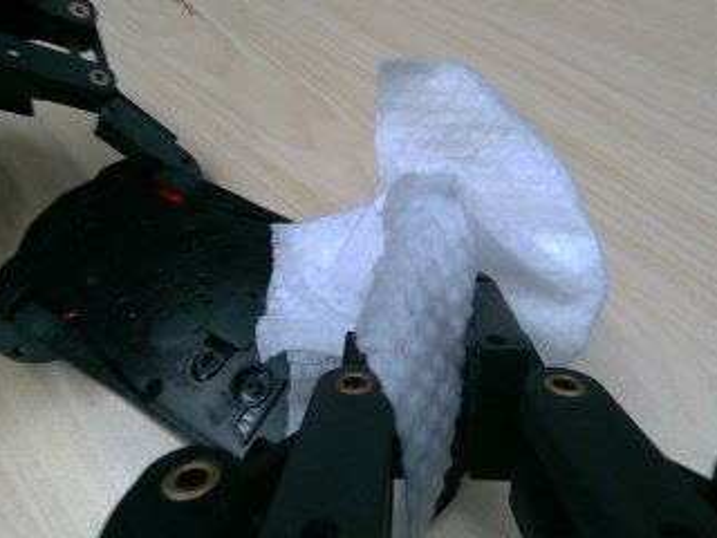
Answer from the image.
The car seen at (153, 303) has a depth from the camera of 0.14 metres.
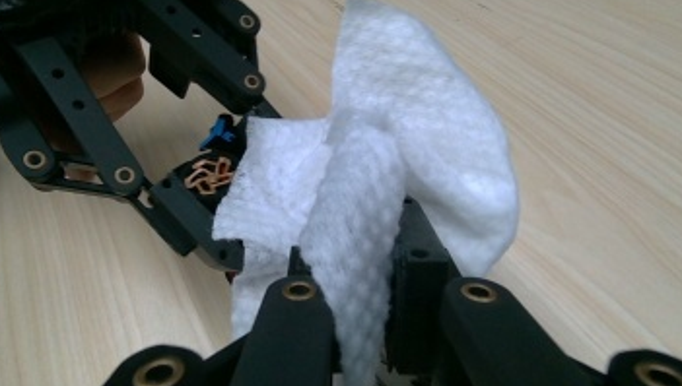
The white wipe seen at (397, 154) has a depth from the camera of 0.09 metres.
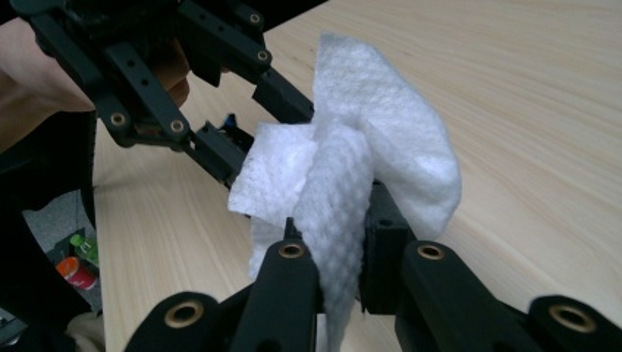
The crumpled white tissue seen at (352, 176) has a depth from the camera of 0.08 metres.
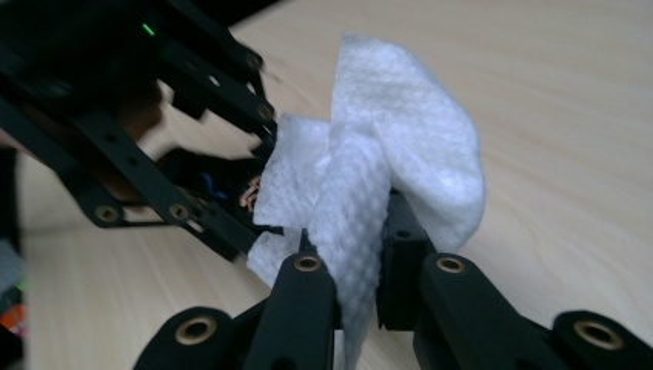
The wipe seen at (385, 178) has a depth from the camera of 0.09 metres.
